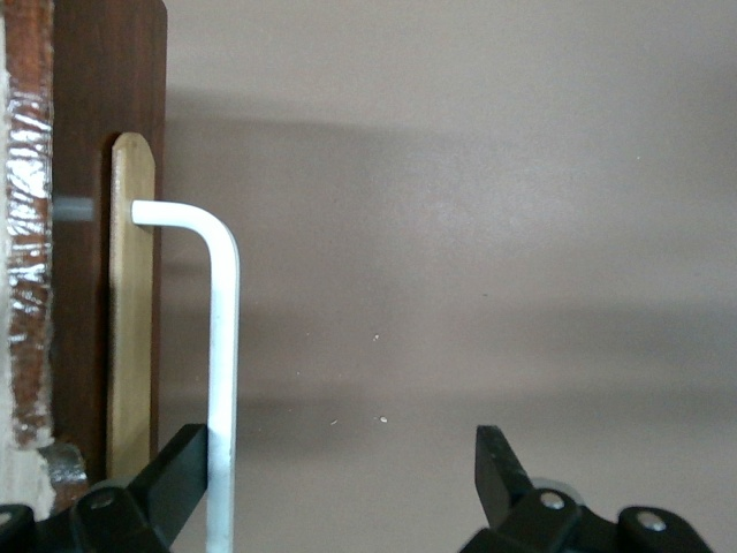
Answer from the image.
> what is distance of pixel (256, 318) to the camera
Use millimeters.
284 millimeters
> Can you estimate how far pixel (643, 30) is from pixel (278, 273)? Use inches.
11.3 inches
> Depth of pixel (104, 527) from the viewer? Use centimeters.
9.4 centimeters
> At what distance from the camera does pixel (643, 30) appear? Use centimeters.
29.1 centimeters
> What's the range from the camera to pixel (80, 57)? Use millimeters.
121 millimeters
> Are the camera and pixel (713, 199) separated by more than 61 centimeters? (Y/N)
N
